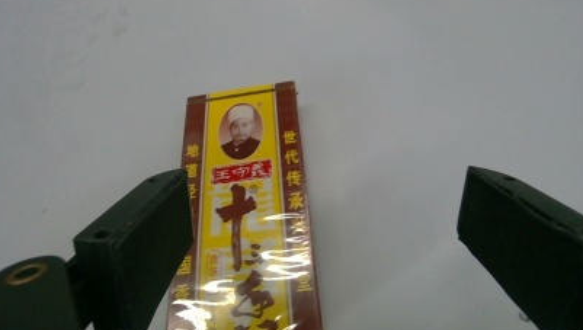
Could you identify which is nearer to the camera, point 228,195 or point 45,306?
point 45,306

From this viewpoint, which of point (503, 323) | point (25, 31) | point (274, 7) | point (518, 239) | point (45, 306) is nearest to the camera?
point (45, 306)

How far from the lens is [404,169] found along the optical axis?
6.21 inches

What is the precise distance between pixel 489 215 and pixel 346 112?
0.108 m

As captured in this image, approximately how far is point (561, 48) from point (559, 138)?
0.064 metres

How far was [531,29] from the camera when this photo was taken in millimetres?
189

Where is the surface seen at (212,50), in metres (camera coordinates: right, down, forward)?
(-0.054, -0.079, 0.217)

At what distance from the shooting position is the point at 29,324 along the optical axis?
4.7 centimetres

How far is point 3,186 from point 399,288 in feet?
0.743

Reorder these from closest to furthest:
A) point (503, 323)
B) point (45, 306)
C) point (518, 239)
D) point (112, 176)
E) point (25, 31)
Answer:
point (45, 306), point (518, 239), point (503, 323), point (112, 176), point (25, 31)

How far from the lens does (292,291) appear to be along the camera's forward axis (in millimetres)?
117

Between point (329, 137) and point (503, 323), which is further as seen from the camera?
point (329, 137)

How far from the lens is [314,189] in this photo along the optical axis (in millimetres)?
159

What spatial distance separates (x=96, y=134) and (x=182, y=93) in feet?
0.192

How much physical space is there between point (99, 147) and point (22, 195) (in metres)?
0.050

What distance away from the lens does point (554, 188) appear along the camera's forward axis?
144 millimetres

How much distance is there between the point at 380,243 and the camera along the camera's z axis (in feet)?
0.468

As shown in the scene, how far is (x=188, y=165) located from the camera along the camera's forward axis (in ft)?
0.485

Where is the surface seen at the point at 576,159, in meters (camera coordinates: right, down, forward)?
(0.136, -0.003, 0.149)

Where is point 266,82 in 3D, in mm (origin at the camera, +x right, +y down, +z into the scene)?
(-15, -52, 197)

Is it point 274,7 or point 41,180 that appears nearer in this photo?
point 41,180

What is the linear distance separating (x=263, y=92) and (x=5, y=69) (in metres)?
0.219

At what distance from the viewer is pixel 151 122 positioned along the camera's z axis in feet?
0.635
